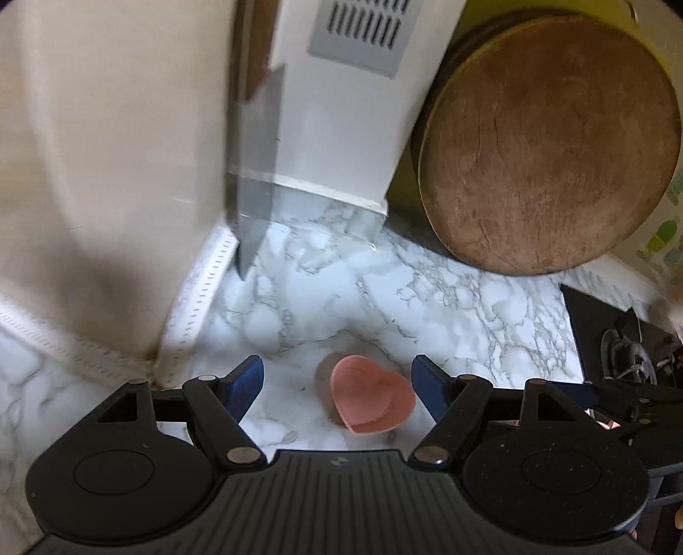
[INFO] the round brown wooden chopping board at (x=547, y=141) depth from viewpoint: 0.248 meters
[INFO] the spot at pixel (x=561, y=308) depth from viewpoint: 0.433 meters
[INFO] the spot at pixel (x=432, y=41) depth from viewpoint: 0.208 meters
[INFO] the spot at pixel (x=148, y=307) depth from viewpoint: 0.162 meters
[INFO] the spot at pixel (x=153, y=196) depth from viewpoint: 0.136 meters
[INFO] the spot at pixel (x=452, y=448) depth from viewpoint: 0.060 meters
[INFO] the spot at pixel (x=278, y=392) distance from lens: 0.260 meters
